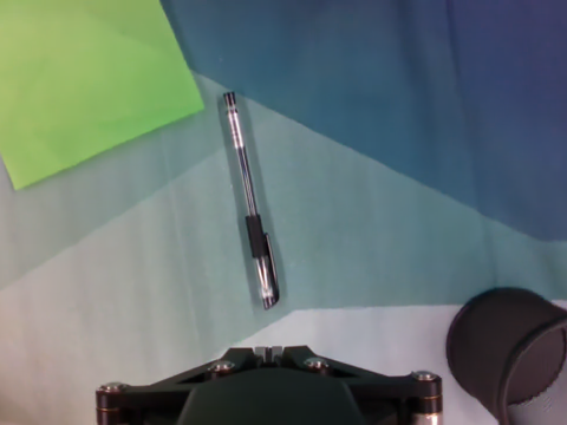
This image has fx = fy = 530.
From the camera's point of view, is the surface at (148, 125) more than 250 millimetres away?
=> yep
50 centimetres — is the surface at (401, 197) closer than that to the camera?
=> yep
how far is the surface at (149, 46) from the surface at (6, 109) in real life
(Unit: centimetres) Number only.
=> 10.5
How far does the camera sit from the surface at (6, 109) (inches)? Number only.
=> 14.0
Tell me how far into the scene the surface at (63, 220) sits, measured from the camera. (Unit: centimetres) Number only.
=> 36.1
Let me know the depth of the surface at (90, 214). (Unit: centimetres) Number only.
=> 36.1
